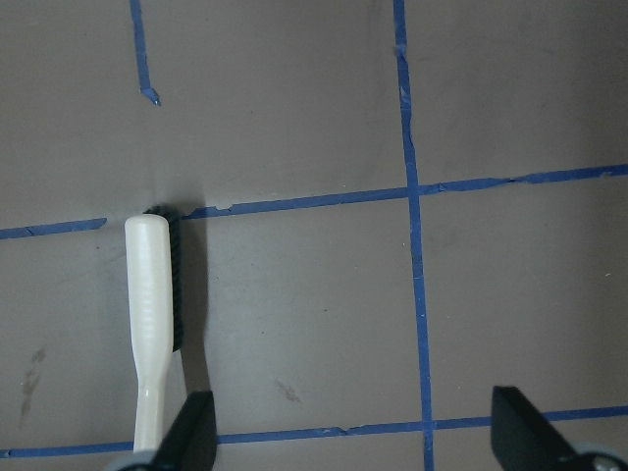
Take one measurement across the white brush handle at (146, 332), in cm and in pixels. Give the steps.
Physical size ≈ 3.8 cm
Endpoints: (131, 333), (172, 331)
Apparent size = √((172 - 131)² + (333 - 331)²) = 41 px
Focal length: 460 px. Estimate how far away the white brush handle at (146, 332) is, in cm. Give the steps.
Distance = focal length · physical size / apparent size = 460 · 3.8 / 41 = 42.6 cm
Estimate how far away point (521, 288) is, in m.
0.440
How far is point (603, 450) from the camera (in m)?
0.458
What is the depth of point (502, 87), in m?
0.416
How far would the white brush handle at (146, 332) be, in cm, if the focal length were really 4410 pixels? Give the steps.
Distance = focal length · physical size / apparent size = 4410 · 3.8 / 41 = 408.7 cm
